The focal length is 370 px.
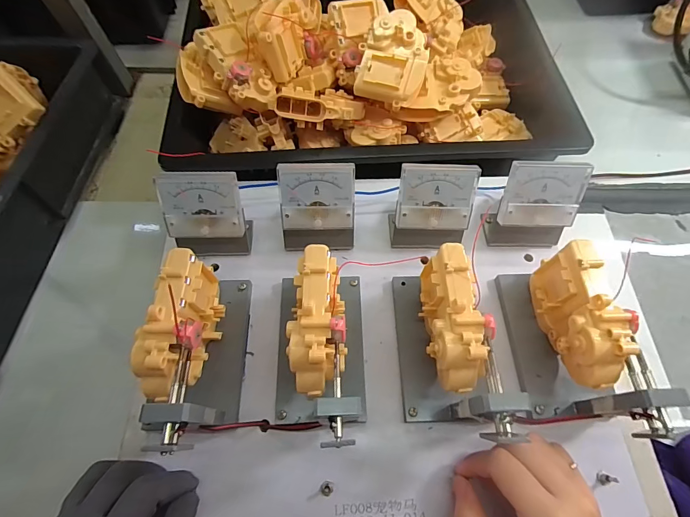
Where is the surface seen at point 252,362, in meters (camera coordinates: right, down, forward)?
(-0.076, 0.086, 0.303)

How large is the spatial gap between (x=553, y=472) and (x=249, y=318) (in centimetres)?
24.5

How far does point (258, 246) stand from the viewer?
352 mm

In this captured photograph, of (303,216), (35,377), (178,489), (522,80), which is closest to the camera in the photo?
(178,489)

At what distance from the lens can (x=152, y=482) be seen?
22.9 cm

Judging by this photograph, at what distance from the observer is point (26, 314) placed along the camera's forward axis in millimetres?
383

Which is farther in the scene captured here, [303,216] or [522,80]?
[522,80]

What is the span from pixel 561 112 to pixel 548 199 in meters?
0.17

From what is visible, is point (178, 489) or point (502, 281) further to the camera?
point (502, 281)

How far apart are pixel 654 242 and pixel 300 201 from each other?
0.42m

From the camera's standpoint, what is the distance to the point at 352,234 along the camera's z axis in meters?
0.34

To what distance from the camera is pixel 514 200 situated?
31.8cm

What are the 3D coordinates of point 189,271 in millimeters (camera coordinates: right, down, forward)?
(-109, 9, 256)

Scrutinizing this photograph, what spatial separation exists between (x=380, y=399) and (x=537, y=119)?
39.7cm

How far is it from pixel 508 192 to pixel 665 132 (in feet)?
1.47

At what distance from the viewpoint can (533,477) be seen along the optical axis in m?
0.23

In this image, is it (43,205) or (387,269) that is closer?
(387,269)

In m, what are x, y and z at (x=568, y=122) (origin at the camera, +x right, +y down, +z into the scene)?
(0.251, -0.153, 0.411)

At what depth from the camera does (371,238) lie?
35.8 cm

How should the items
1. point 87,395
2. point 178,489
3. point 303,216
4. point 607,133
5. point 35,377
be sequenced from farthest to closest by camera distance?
1. point 607,133
2. point 87,395
3. point 35,377
4. point 303,216
5. point 178,489

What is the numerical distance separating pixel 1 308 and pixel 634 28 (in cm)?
96.1

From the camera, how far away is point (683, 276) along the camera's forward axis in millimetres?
417

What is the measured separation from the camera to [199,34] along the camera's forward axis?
38.5 centimetres
